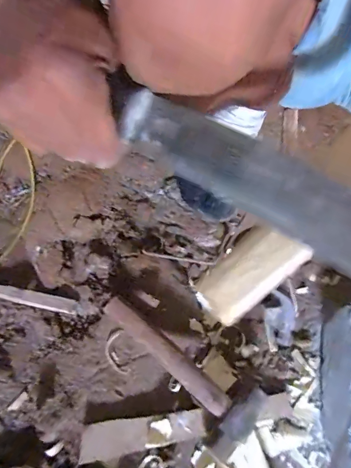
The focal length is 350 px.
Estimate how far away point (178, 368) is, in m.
0.430
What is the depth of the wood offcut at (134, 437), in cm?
43.5
